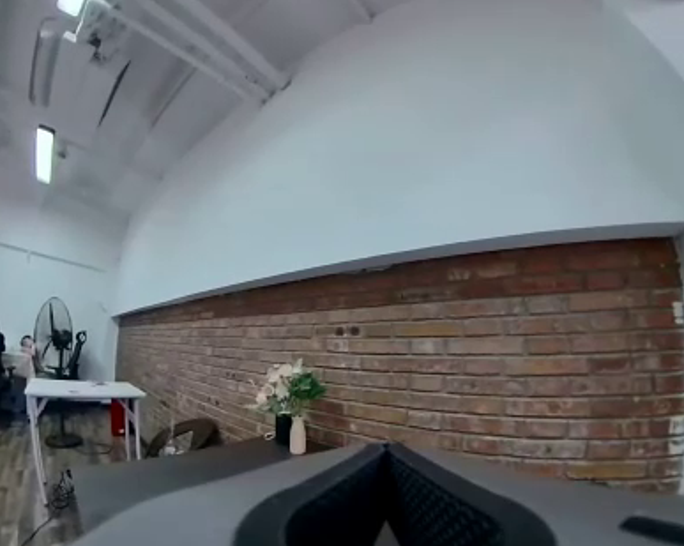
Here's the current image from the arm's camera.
> How far is pixel (379, 396) from where the picture was taken (centimeters)?
84.4
> Give me the range from the camera to pixel (179, 212). [centimeters]
218.7
> Is pixel (425, 276) farther from the camera than pixel (133, 341), or is it the other way around?
pixel (133, 341)
> From pixel (179, 212), how far is pixel (379, 396) (centimeters)?
225.0
> Which of pixel (585, 221) and pixel (167, 276) is the camera farther from?
pixel (167, 276)
> distance from camera to pixel (591, 193) (centimeters)?
50.5
